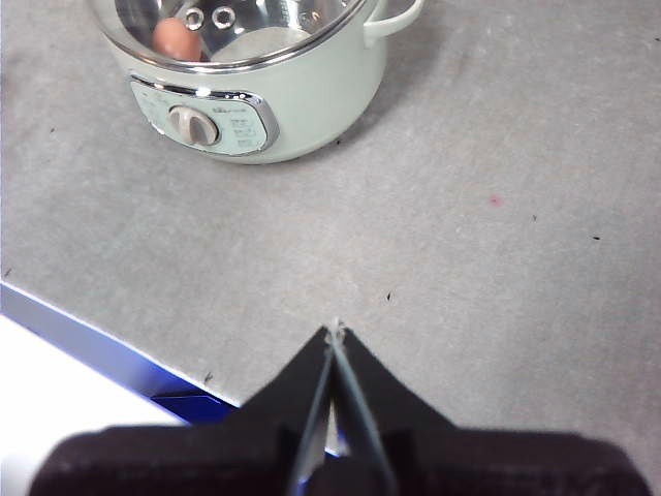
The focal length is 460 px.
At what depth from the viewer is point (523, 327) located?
37.5cm

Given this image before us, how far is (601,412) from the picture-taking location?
0.347 meters

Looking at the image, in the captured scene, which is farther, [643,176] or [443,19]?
[443,19]

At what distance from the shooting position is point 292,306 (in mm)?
395

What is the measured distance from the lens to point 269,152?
40.3 cm

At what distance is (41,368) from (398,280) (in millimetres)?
307

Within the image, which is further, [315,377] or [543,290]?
[543,290]

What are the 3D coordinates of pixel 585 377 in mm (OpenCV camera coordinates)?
(188, 100, 357)

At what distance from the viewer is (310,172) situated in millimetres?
445

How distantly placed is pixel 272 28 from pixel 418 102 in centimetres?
17.2

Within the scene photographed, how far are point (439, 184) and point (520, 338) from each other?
15.2 centimetres

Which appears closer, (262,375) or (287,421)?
(287,421)

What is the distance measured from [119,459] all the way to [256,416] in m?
0.030

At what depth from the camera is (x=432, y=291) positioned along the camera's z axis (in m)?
0.392

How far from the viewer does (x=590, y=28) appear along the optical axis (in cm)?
49.0

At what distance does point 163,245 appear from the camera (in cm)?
42.4

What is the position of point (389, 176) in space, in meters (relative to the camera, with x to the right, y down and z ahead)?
(0.048, -0.066, 0.438)
